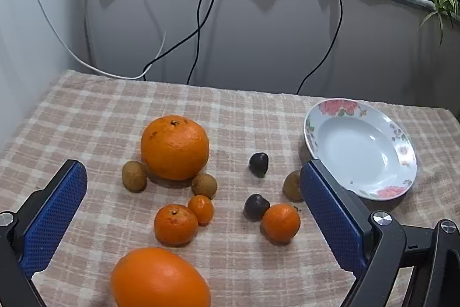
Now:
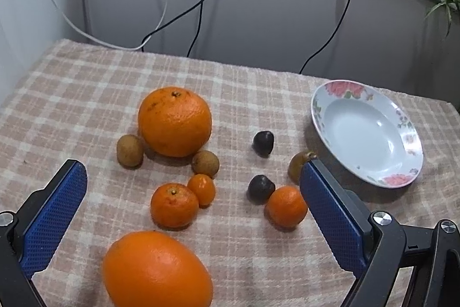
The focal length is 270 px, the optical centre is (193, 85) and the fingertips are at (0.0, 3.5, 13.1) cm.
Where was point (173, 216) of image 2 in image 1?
[175, 234]
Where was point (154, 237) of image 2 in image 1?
[157, 252]
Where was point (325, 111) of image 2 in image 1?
[319, 130]
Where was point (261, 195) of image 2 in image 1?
[256, 212]
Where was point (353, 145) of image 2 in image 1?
[347, 161]
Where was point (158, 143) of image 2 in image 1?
[160, 168]
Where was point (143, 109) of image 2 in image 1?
[145, 137]
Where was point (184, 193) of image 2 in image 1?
[184, 213]
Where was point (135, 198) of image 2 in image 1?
[140, 219]
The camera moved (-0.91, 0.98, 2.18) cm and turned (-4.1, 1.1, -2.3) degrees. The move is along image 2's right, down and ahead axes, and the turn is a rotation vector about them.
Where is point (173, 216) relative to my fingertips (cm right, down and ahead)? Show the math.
Same point in image 1: (175, 234)
Lens distortion: too large to triangulate
Estimated depth ≈ 19.3 cm
Right of the camera ≈ -1.6 cm
Down from the camera ≈ 10.2 cm
Offset = (right, down, depth) − fingertips = (-1.6, 10.2, 19.3) − (0.0, 3.5, 13.1) = (-1.6, 6.7, 6.2) cm
Would closing now pinch that exact spot? no
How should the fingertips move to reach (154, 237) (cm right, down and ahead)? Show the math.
Same point in image 1: (157, 252)
Lens distortion: too large to triangulate
Estimated depth ≈ 15.2 cm
Right of the camera ≈ -2.5 cm
Down from the camera ≈ 9.7 cm
Offset = (right, down, depth) − fingertips = (-2.5, 9.7, 15.2) − (0.0, 3.5, 13.1) = (-2.5, 6.2, 2.1) cm
Would closing now pinch that exact spot? no
